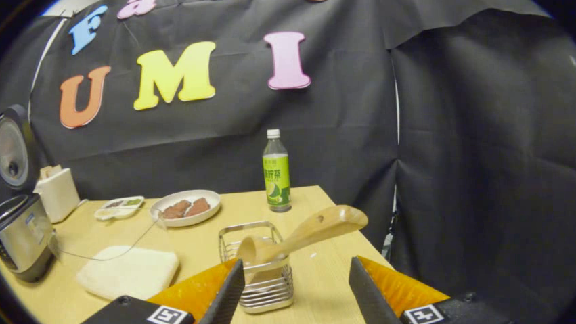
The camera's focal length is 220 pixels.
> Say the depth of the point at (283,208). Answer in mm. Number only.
497
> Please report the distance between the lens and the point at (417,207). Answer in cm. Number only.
74.2
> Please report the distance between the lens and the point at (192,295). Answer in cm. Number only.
8.4
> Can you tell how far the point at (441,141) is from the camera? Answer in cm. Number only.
60.9
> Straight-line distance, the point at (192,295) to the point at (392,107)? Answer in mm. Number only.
925
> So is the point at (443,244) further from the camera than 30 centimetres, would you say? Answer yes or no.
Yes.
